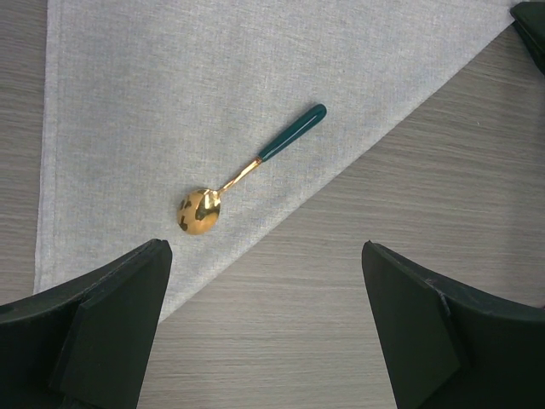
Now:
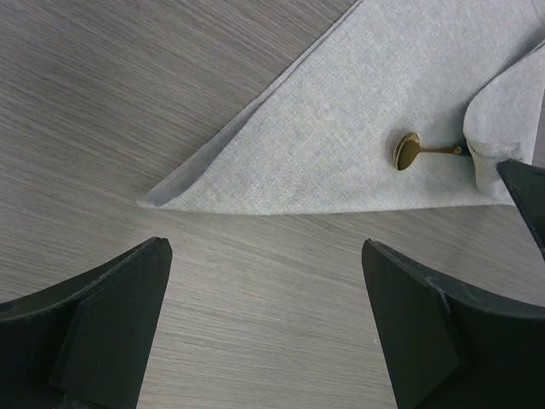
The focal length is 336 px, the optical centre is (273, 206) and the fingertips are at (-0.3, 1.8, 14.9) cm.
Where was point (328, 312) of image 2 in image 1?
[346, 315]
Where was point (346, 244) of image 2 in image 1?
[347, 253]
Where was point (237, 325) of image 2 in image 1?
[265, 342]
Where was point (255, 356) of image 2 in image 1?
[289, 364]
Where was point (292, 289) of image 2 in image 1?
[307, 303]
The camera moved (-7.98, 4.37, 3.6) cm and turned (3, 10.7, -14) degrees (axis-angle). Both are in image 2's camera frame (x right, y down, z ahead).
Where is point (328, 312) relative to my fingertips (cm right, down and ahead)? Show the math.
In image 1: (346, 315)
Lens distortion: small
With the camera's turn undone = (346, 315) rotated by (-3, -10.7, 14) degrees = (253, 340)
Parallax in x = 253 - 328 = -75 px
Pixels from centre = 253 - 273 = -20 px
Depth = (focal length * move right - pixels from centre * move ahead) / parallax = (336 * (-7.98) - (-20) * 3.6) / (-75) = (-2681.28 - (-72)) / (-75) = -2609.28 / (-75) = 34.8 cm
Right of the camera = (x - centre x) * depth / focal length = (328 - 273) * 34.8 / 336 = 5.7 cm
Down from the camera = (y - centre y) * depth / focal length = (312 - 206) * 34.8 / 336 = 11.0 cm
From the fingertips = (right, down, depth) - fingertips = (5.7, 11.0, 34.8) - (-0.3, 1.8, 14.9) = (6.0, 9.2, 19.9) cm
If I closed now, would that point be between the fingertips? no
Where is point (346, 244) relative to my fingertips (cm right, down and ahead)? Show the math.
In image 1: (347, 253)
Lens distortion: small
With the camera's turn undone = (347, 253) rotated by (-3, -10.7, 14) degrees = (269, 279)
Parallax in x = 269 - 346 = -77 px
Pixels from centre = 269 - 273 = -4 px
Depth = (focal length * move right - pixels from centre * move ahead) / parallax = (336 * (-7.98) - (-4) * 3.6) / (-77) = (-2681.28 - (-14.4)) / (-77) = -2666.88 / (-77) = 34.6 cm
Right of the camera = (x - centre x) * depth / focal length = (346 - 273) * 34.6 / 336 = 7.5 cm
Down from the camera = (y - centre y) * depth / focal length = (244 - 206) * 34.6 / 336 = 3.9 cm
From the fingertips = (right, down, depth) - fingertips = (7.5, 3.9, 34.6) - (-0.3, 1.8, 14.9) = (7.8, 2.1, 19.7) cm
If I closed now, would that point be between the fingertips? no
